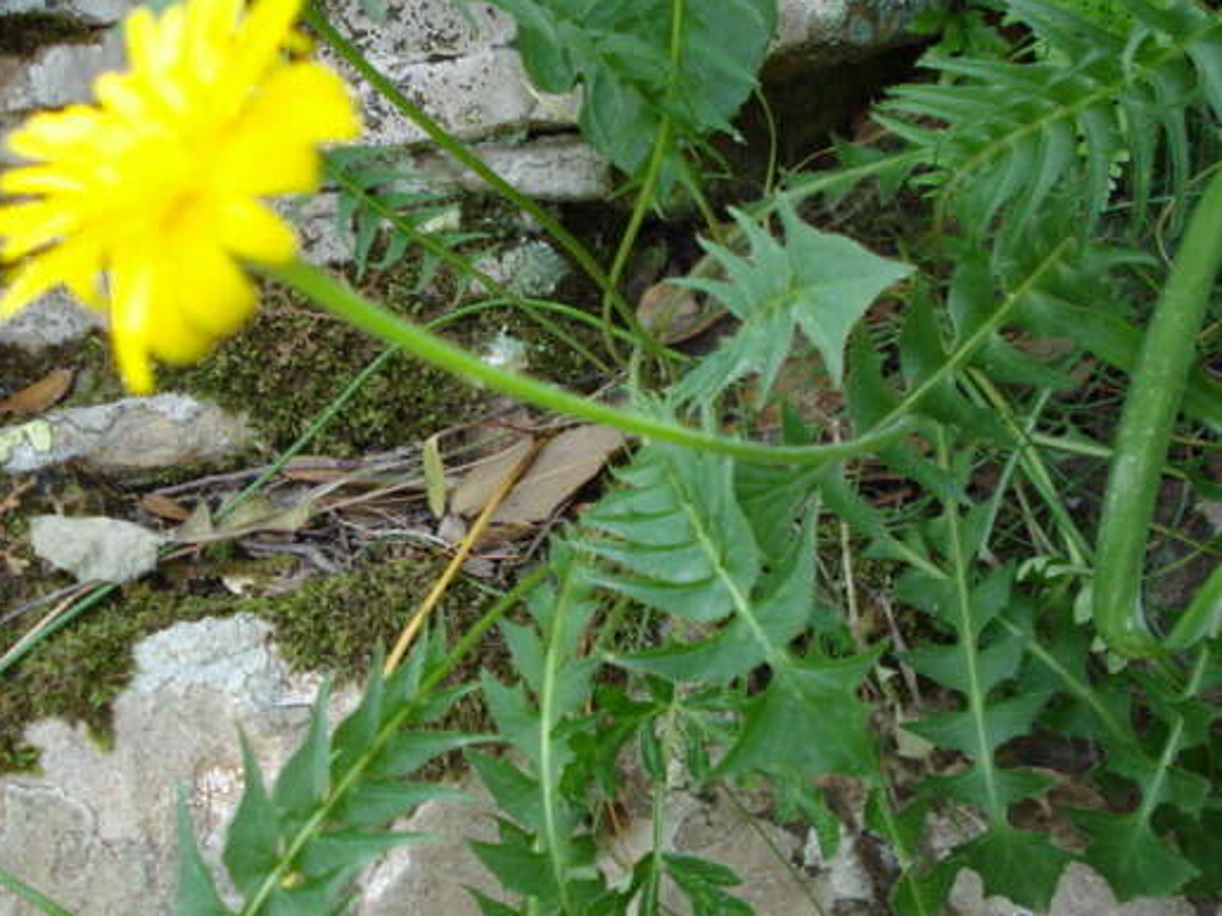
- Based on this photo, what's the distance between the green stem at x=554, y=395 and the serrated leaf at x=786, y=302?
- 6.1 centimeters or so.
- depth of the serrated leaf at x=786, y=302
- It's roughly 25.7 centimeters from the lens.
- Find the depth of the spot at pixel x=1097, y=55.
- The depth is 30.0 centimeters.
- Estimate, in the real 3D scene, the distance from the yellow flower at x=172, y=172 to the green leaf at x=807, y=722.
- That's roughly 11.5 centimeters.
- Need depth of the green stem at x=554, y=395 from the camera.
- 20.9 centimeters, roughly.
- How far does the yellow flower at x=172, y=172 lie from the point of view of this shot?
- Estimated at 19.3 centimeters.
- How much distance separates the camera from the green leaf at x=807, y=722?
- The green leaf at x=807, y=722 sits about 24.7 centimeters away.
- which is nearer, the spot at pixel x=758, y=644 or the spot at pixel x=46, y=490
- It looks like the spot at pixel x=758, y=644 is nearer.
